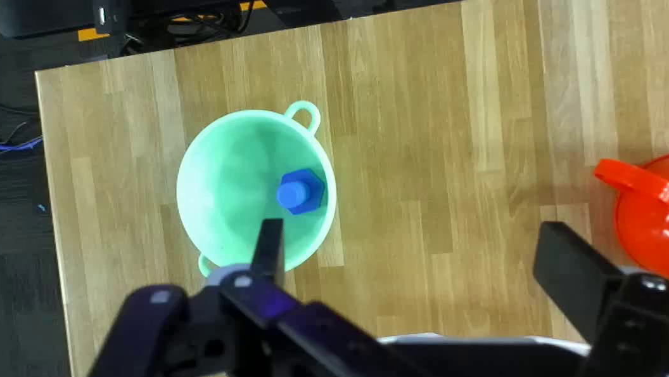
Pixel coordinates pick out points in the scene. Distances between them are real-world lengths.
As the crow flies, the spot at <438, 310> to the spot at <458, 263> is 5.3 centimeters.
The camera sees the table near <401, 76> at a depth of 45.9 centimeters.
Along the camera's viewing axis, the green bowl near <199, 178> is 46.1 centimeters out.
